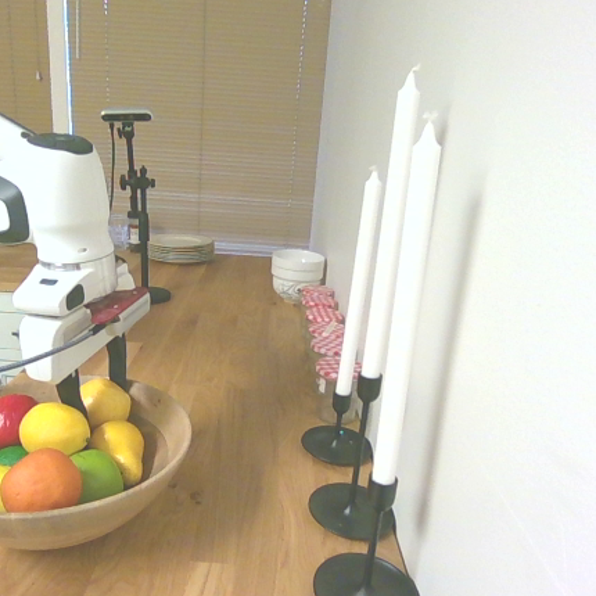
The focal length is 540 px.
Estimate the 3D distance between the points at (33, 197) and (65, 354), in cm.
17.3
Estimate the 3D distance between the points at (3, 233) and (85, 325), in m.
0.136
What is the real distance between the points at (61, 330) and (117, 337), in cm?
12.2
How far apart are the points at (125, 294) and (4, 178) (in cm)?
20.4
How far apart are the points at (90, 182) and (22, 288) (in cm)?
13.7
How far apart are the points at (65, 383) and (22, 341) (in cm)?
8.0
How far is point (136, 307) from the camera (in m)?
0.740
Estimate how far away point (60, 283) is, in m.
0.587
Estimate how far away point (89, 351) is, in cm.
65.2
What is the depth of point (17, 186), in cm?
58.6
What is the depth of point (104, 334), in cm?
67.7
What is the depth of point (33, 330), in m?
0.579
